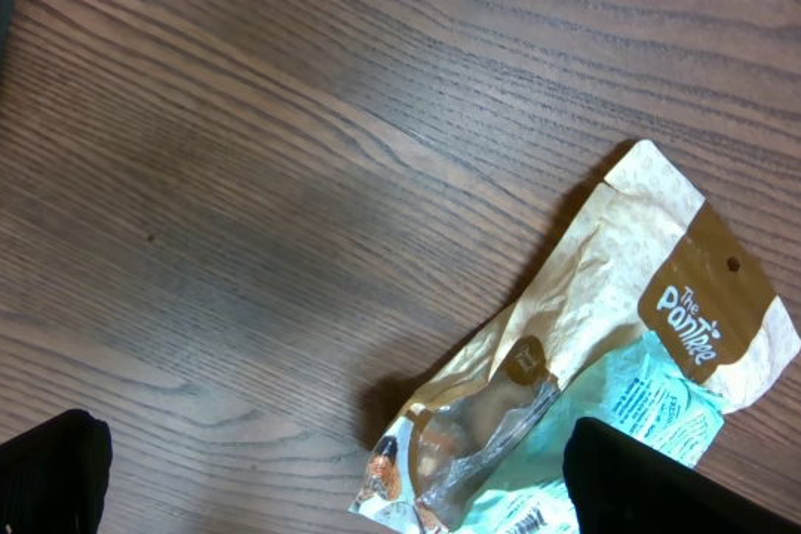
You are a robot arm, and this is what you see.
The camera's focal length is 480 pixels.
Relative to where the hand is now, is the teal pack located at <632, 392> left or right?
right
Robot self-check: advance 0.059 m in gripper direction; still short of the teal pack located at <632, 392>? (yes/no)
yes
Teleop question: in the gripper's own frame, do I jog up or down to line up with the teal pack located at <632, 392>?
down
